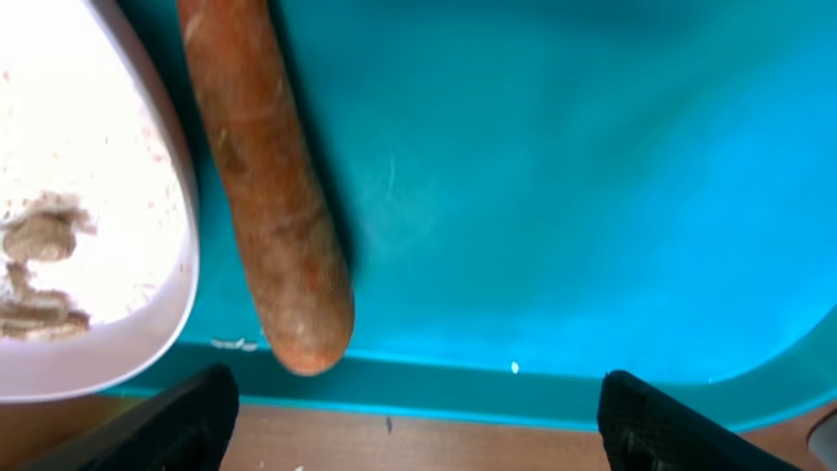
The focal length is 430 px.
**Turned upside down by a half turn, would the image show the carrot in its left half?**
No.

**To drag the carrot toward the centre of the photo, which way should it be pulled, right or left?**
Right.

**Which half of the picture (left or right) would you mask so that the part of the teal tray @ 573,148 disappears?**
Right.

